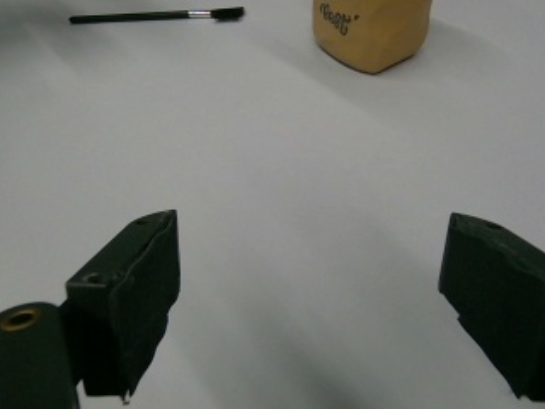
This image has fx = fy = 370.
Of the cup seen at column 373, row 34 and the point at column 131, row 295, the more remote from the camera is the cup seen at column 373, row 34.
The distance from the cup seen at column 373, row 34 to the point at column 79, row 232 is 214 mm.
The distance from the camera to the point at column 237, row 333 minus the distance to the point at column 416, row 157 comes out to -51 mm.
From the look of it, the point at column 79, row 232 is 198 mm from the camera.
